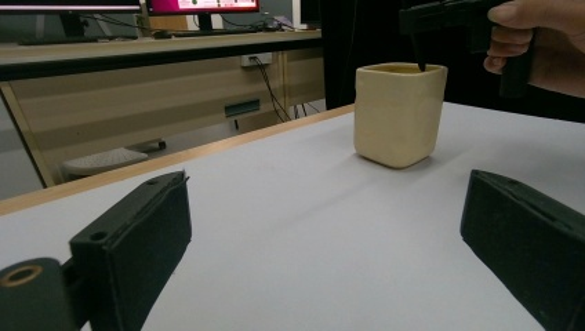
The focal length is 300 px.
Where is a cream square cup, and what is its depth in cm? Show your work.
Pixel: (399, 113)
Opposite edges: (354, 112), (439, 118)
Apparent size = √((439 - 354)² + (118 - 112)²) = 85 px
Actual size ≈ 9.8 cm
Depth = focal length × actual size / apparent size = 300 × 9.8 / 85 = 34.6 cm
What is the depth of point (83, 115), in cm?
116.6
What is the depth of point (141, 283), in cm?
7.0
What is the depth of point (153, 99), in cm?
130.2
